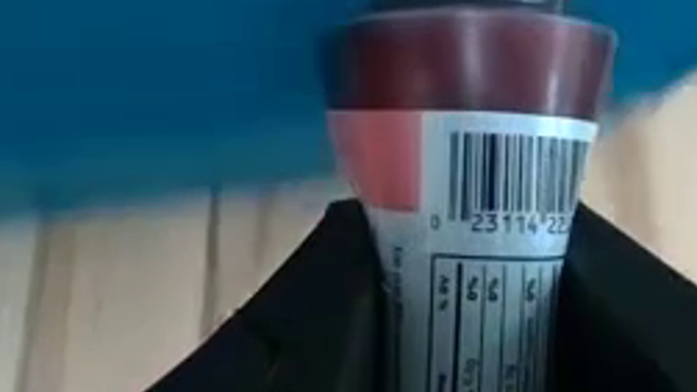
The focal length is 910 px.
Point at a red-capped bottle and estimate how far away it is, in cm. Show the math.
Position in the image: (459, 20)
Edges: (331, 108), (598, 108)
Size in the image = 598 - 331 = 267 px
Physical size ≈ 2.7 cm
Distance = focal length · physical size / size in the image = 910 · 2.7 / 267 = 9.2 cm
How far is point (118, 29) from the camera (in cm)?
25.7
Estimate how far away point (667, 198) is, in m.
0.27
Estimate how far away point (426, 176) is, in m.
0.08
